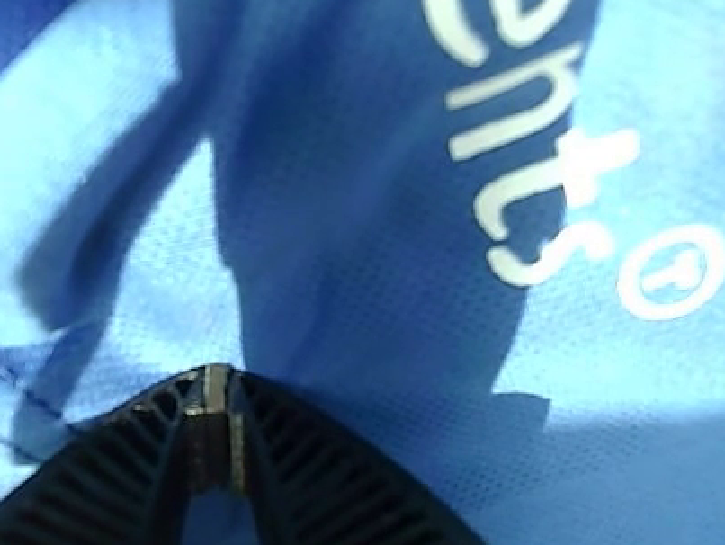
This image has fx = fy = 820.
Find the distance between the point at <130, 506> and the camera.
A: 9.4 cm
B: 16.4 cm
Answer: A
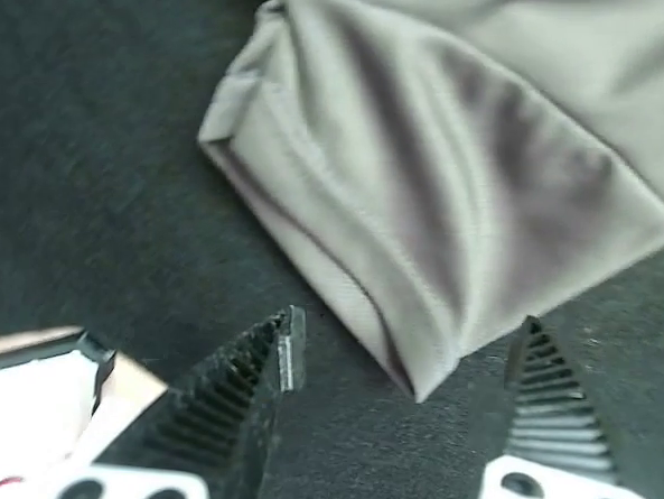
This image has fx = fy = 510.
Find the distance between the grey shirt at <448, 205> and the camera.
A: 16.9 cm
B: 9.9 cm
Answer: A
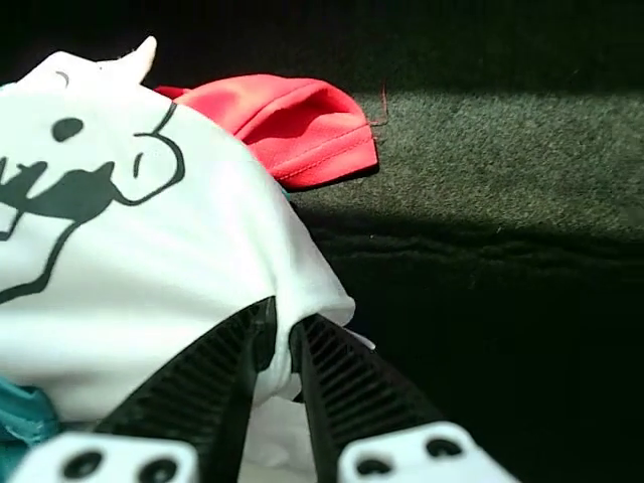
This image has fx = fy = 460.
Find the distance between the point at <424, 462> and the camera.
A: 15.2 cm
B: 7.3 cm
Answer: B
